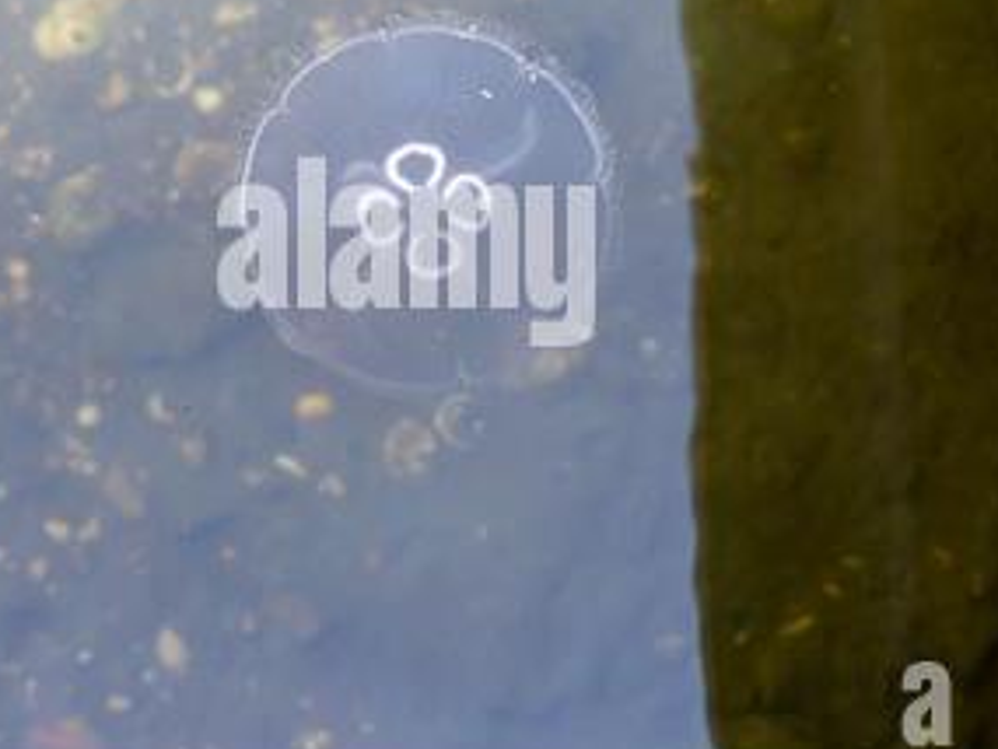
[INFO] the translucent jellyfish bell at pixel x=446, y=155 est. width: 0.17 meters
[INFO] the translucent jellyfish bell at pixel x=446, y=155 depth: 1.32 meters
